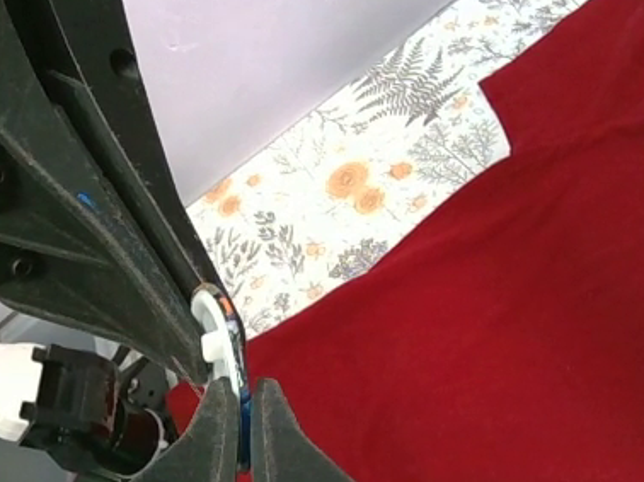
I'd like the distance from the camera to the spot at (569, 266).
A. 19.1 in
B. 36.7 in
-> A. 19.1 in
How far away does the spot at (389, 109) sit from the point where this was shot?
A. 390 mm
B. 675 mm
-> B. 675 mm
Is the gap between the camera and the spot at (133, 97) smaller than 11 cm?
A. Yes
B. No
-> B. No
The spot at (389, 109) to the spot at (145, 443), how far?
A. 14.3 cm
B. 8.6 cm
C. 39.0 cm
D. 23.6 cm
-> C. 39.0 cm
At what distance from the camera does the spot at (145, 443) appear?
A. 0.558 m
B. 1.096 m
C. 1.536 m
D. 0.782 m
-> A. 0.558 m
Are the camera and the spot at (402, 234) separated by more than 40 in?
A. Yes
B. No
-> B. No
